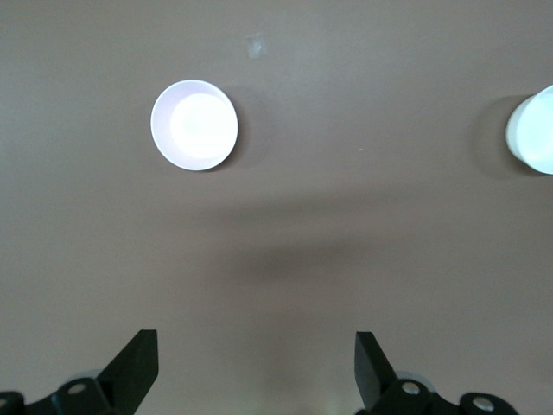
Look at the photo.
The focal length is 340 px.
**Question:** how far ahead of the gripper tips is the white bowl at [194, 120] along its axis
Tell me briefly.
**Answer:** About 13.4 in, forward only.

**Question:** How much up-down offset separates the white bowl at [194, 120] from the TCP's approach line in the tool frame? Tell me briefly.
**Answer:** Roughly 6.5 in up.

**Question:** The gripper must shift which way to line up with the white bowl at [194, 120], left or right? Answer in a sentence.
**Answer:** Pretty sure it's left.

